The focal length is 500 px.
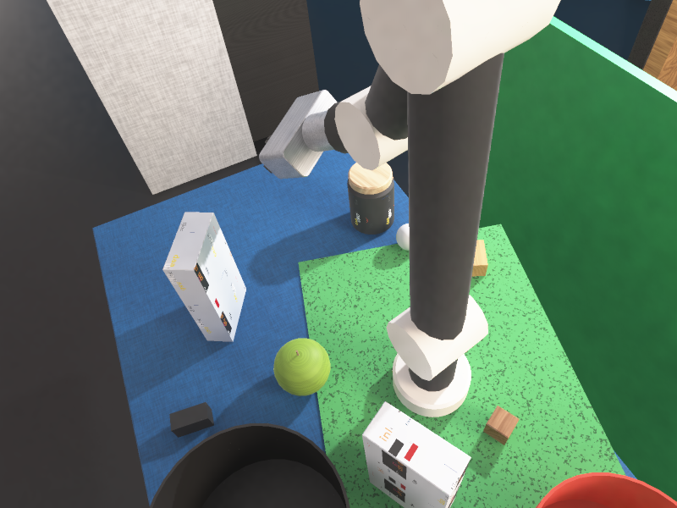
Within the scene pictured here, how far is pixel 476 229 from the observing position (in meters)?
0.404

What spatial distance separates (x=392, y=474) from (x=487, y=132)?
342 mm

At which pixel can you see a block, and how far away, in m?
(501, 425), 0.588 m

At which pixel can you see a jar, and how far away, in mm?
(371, 198), 752 mm

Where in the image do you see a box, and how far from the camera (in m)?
[412, 461], 0.436 m

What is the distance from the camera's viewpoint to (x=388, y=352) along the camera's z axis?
0.690 meters

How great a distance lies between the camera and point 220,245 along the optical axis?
2.188ft

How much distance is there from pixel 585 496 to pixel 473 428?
13.4 centimetres

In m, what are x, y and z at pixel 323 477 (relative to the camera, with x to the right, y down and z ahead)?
(-0.018, 0.266, 0.594)

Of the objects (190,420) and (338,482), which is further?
(190,420)

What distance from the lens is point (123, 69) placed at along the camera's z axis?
1677mm

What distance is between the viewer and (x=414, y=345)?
1.686 feet

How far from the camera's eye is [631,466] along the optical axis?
1.188 meters

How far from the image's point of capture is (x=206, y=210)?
896 millimetres

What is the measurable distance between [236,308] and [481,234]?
403 millimetres

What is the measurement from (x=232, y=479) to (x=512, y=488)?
1.079 ft

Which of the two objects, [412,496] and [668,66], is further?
[668,66]

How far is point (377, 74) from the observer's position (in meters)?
0.396

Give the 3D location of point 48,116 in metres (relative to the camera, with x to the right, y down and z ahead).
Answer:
(-1.459, -0.692, 2.512)

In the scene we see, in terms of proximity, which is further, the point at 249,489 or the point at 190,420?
the point at 190,420
